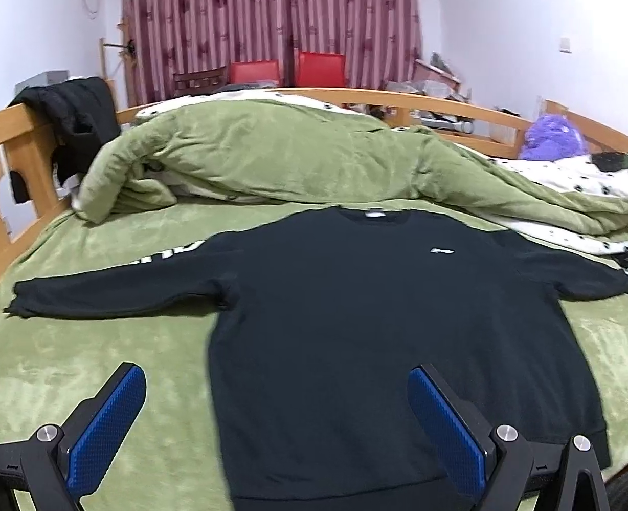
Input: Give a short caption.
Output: Dark sweatshirt spread on a bed
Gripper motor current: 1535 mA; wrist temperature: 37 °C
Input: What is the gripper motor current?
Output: The gripper motor current is 1535 mA.
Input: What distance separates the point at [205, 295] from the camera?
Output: It's about 424 mm away.
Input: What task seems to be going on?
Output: The robot seems to be handling a piece of clothing on a bed, perhaps to fold it.
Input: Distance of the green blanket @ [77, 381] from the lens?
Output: Roughly 298 mm from the viewpoint.
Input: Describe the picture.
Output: A dark long-sleeved sweatshirt lies spread on a green-covered bed with a wooden frame, with two gripper fingers with blue pads in front and patterned curtains and red chairs behind.
